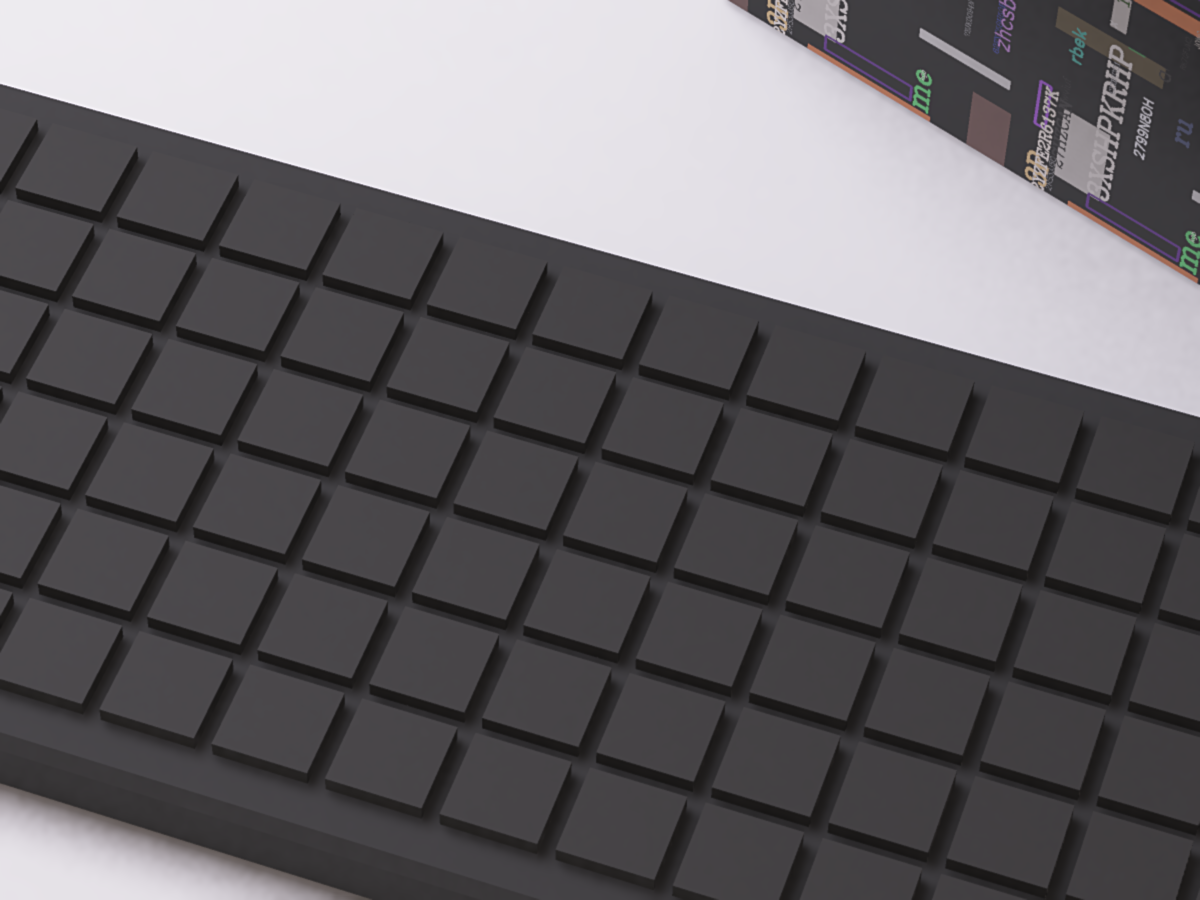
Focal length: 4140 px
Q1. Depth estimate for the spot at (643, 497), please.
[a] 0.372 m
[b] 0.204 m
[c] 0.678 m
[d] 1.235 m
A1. [c]

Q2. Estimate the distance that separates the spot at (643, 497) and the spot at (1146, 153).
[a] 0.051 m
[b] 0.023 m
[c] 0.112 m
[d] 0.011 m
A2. [c]

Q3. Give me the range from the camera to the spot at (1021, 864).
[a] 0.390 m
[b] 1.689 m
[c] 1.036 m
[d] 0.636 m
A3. [d]

